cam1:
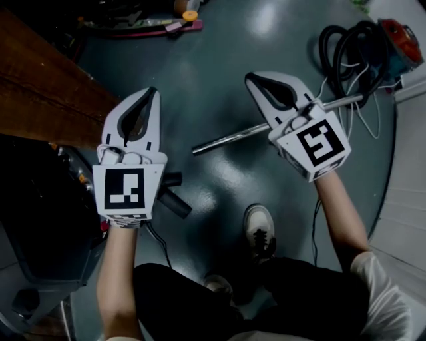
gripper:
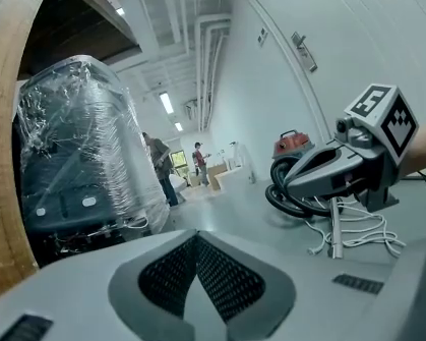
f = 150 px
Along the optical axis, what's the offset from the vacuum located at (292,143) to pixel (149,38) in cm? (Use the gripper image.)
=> 62
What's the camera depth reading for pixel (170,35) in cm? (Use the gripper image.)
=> 192
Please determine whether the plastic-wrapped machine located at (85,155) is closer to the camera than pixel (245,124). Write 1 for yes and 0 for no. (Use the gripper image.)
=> 1
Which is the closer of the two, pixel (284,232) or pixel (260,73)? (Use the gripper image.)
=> pixel (284,232)
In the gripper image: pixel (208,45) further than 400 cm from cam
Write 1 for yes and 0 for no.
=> 0
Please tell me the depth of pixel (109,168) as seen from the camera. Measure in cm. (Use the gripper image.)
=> 50
